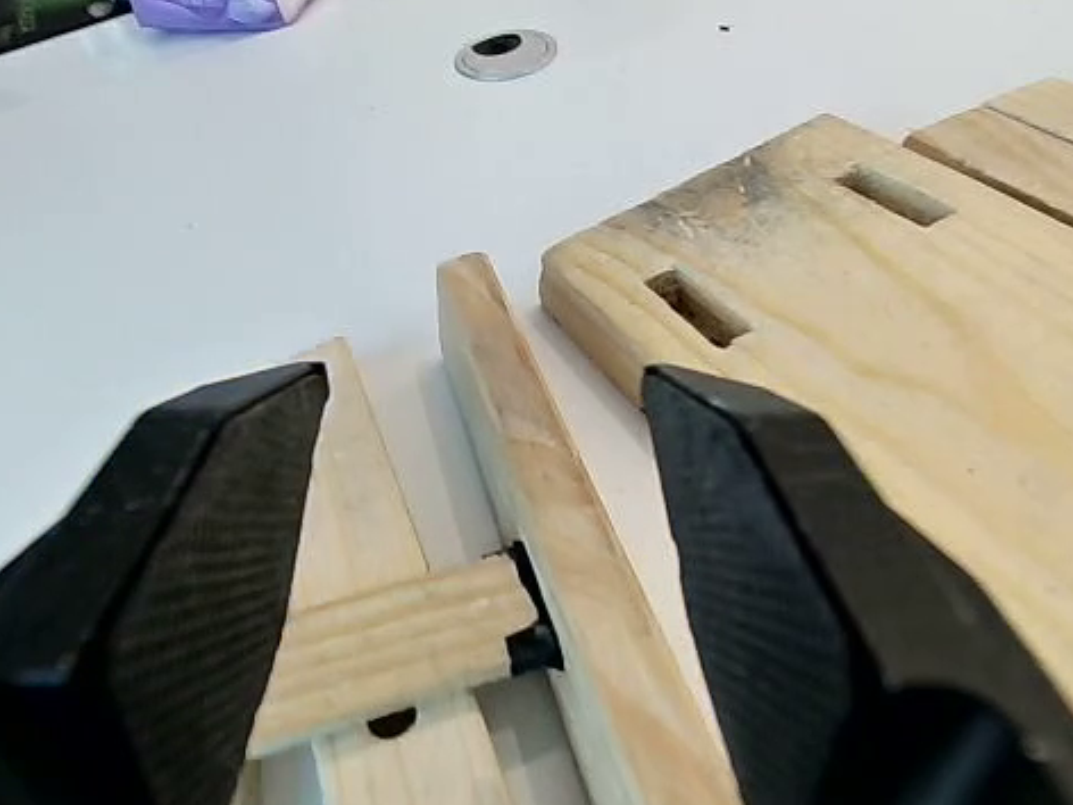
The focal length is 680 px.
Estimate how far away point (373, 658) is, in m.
0.156
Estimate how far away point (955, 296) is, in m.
0.194
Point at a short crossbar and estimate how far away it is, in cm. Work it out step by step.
Position in the image: (394, 644)
Opposite edges: (361, 591), (400, 710)
Size in the image = √((400 − 361)² + (710 − 591)²) = 125 px
Actual size ≈ 2.7 cm
Depth = focal length × actual size / size in the image = 680 × 2.7 / 125 = 14.7 cm
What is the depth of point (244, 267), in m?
0.297
